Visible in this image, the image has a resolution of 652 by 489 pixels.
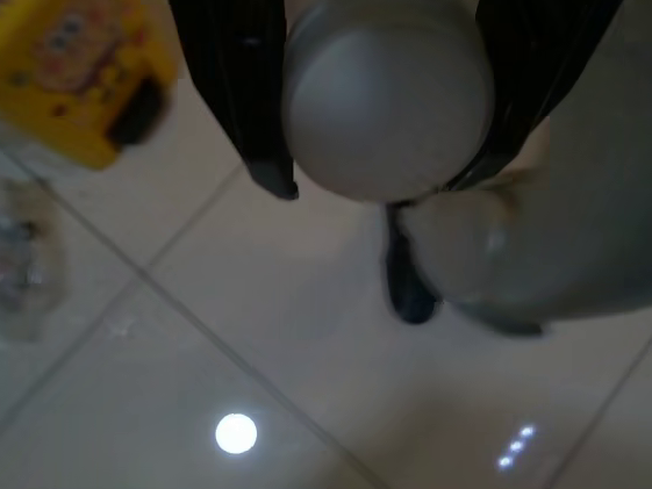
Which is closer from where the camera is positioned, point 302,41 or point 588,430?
point 302,41

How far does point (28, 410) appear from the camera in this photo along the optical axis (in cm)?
56.2

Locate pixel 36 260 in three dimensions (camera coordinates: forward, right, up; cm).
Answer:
(58.5, -37.0, -2.1)

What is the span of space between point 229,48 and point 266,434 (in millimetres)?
572

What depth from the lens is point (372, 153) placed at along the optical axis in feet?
0.27

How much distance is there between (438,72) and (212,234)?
1.887 feet

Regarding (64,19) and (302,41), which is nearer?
(302,41)

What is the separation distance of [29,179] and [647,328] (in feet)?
2.80

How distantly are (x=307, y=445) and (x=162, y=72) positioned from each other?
0.52 m

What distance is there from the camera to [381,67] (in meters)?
0.07

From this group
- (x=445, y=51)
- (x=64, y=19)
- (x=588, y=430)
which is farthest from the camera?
(x=588, y=430)

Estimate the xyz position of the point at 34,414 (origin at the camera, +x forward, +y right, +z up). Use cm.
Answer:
(56.2, -36.1, -21.0)

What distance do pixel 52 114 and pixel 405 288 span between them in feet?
1.44

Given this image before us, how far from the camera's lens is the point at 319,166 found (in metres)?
0.09

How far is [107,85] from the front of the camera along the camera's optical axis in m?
0.53

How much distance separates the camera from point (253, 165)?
91mm

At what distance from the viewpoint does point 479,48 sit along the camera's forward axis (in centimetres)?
7.5

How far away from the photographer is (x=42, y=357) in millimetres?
575

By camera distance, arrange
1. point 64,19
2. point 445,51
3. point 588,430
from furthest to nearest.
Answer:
point 588,430
point 64,19
point 445,51

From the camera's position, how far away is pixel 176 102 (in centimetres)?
65.0

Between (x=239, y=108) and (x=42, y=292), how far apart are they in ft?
2.04

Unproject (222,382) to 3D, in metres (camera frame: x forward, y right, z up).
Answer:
(0.583, -0.132, -0.177)

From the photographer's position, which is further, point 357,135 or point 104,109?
point 104,109
